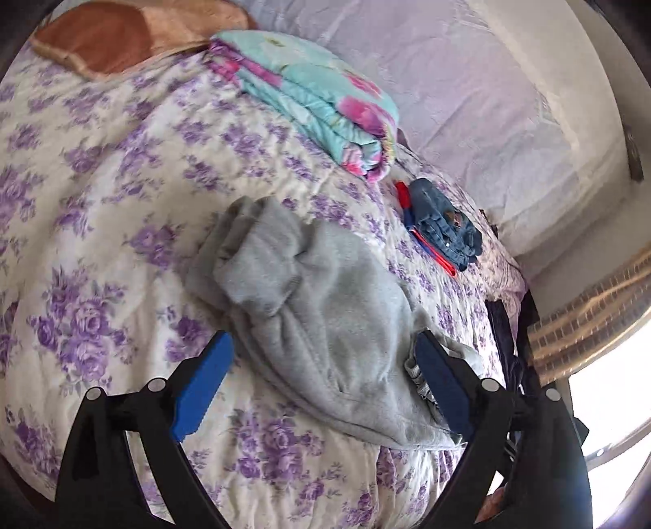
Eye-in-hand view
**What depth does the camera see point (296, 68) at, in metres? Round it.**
0.34 metres or so.

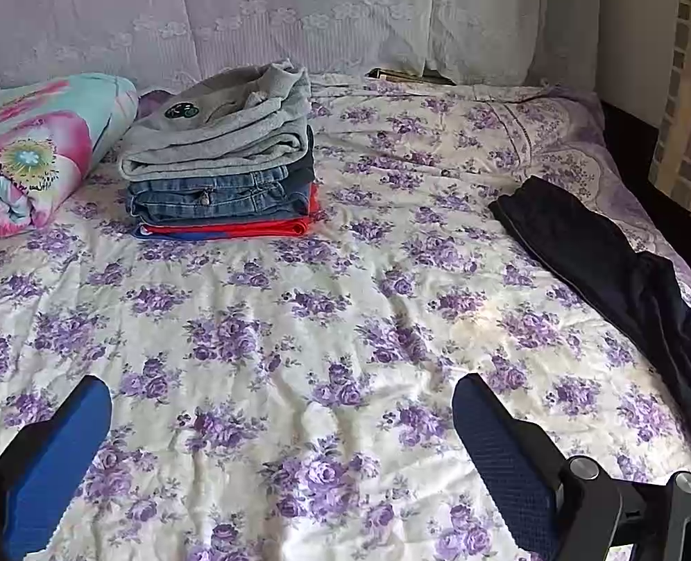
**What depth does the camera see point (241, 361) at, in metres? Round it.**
0.35 metres or so.

